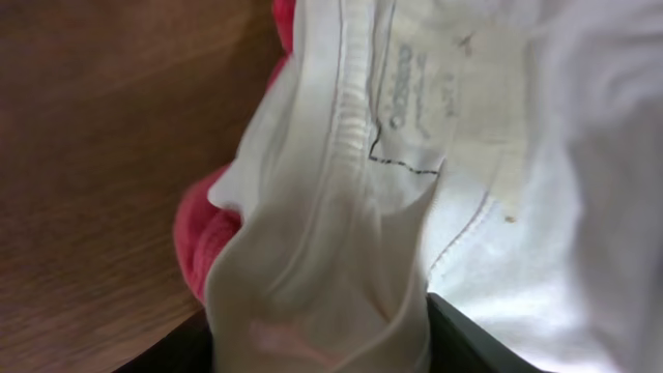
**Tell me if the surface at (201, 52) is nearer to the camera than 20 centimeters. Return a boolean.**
True

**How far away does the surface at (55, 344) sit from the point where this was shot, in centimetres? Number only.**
12.1

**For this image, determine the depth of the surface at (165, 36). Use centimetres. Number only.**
13.3

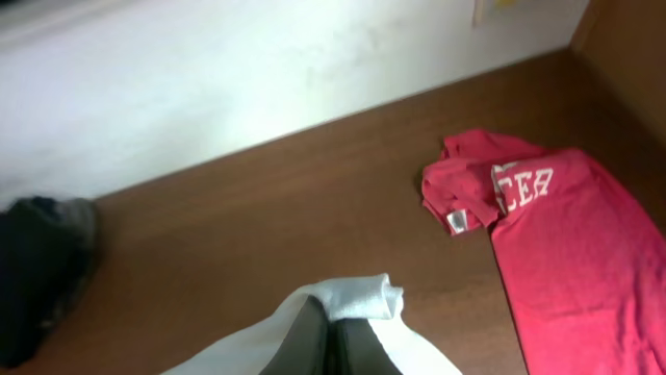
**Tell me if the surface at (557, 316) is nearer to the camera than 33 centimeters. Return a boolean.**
False

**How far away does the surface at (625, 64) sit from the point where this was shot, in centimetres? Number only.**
62.4

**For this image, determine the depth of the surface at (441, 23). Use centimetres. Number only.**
62.7

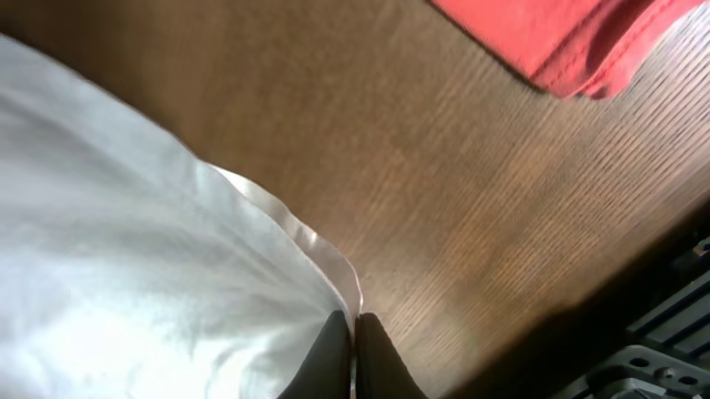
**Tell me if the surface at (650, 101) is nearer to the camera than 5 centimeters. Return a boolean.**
False

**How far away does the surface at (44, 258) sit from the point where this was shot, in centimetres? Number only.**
17.9

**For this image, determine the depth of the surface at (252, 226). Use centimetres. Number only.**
15.7

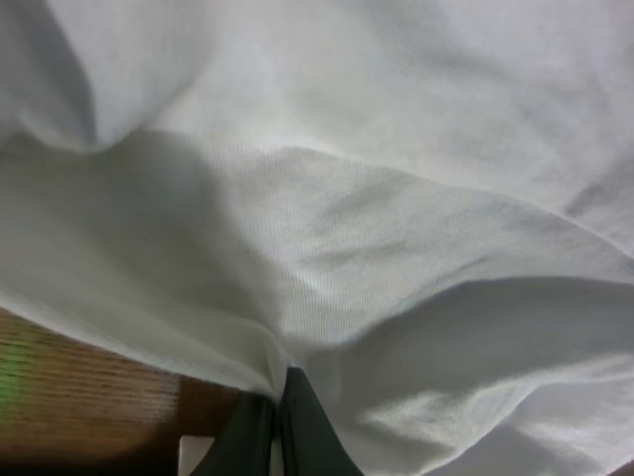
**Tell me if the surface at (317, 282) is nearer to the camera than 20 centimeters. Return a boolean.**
True

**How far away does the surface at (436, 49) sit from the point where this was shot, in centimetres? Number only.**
7.1

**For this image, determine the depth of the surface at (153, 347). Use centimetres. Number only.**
8.7

